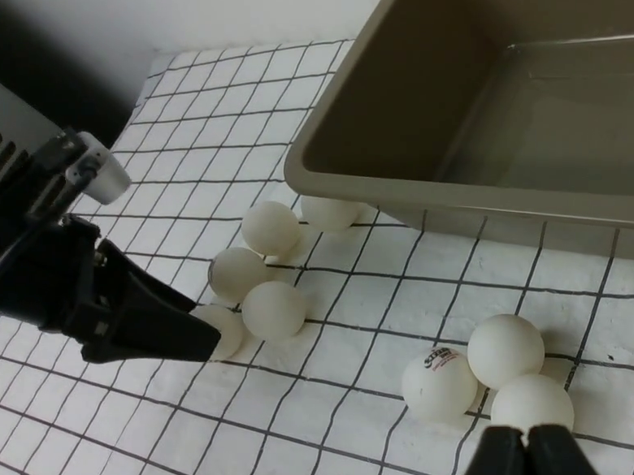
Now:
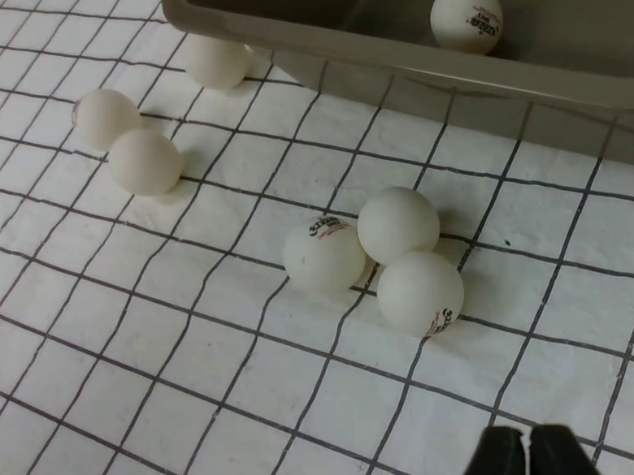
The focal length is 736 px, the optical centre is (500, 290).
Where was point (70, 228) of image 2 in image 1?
[209, 375]
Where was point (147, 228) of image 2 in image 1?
[278, 370]
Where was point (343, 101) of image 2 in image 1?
[444, 236]
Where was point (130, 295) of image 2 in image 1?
[265, 435]
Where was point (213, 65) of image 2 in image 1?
[326, 216]
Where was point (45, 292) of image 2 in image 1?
[190, 437]
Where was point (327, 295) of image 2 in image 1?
[444, 422]
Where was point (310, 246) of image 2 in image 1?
[426, 377]
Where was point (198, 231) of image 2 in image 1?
[323, 369]
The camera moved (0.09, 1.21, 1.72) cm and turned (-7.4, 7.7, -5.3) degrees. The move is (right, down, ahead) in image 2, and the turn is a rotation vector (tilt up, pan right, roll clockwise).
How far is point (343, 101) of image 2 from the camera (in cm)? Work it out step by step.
Match in image 1: (444, 236)
Lens distortion: small
Without the rotation = (444, 236) rotated by (7.4, -7.7, 5.3) degrees = (351, 127)
Shift in y = 127 - 101 = 26 px
Pixels from centre = 127 - 290 = -163 px
Depth = (focal length * move down - pixels from centre * move ahead) / shift = (736 * 1.21 - (-163) * 1.72) / 26 = (890.56 - (-280.36)) / 26 = 1170.92 / 26 = 45.0 cm
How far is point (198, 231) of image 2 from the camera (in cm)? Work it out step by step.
Match in image 1: (323, 369)
Lens distortion: small
Without the rotation = (323, 369) rotated by (7.4, -7.7, 5.3) degrees = (213, 253)
Shift in y = 253 - 231 = 22 px
Pixels from centre = 253 - 290 = -37 px
Depth = (focal length * move down - pixels from centre * move ahead) / shift = (736 * 1.21 - (-37) * 1.72) / 22 = (890.56 - (-63.64)) / 22 = 954.2 / 22 = 43.4 cm
